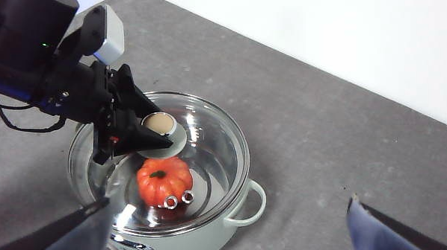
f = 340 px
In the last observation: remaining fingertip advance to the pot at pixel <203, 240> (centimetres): 24.1
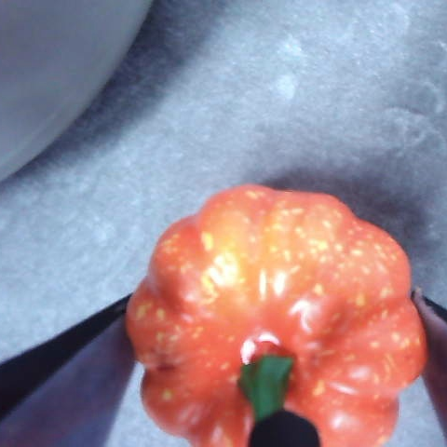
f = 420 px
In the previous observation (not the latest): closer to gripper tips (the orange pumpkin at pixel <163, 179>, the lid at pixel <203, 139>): orange pumpkin
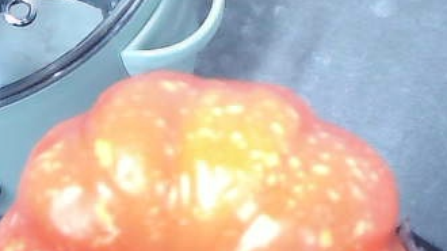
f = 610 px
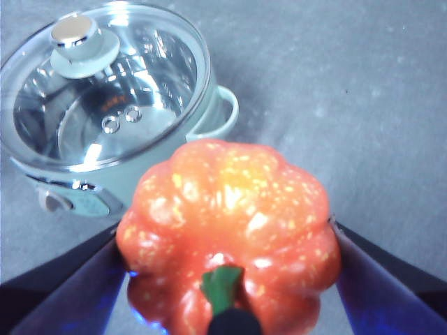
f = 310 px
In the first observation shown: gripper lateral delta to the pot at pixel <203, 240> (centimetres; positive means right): -3.5
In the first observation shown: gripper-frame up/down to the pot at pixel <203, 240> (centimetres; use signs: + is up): -20.1
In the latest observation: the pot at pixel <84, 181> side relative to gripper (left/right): left
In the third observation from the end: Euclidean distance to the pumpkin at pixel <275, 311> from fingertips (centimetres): 3.5
